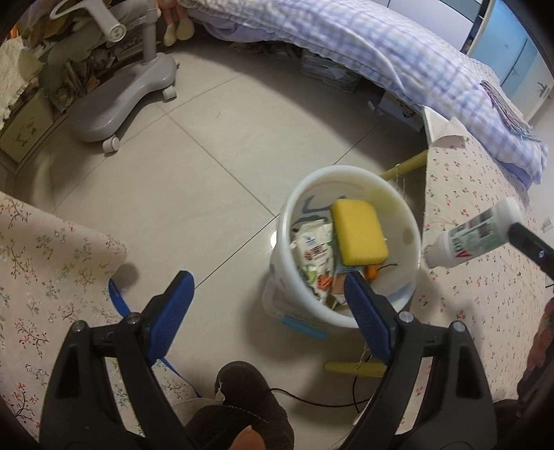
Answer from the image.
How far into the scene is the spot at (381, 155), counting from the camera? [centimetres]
66.8 cm
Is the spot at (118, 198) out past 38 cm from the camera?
yes
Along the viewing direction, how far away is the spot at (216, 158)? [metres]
0.609 m
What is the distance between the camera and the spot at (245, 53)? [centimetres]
90.0 cm
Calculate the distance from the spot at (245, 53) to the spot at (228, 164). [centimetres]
79.8 cm
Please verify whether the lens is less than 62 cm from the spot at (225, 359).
yes
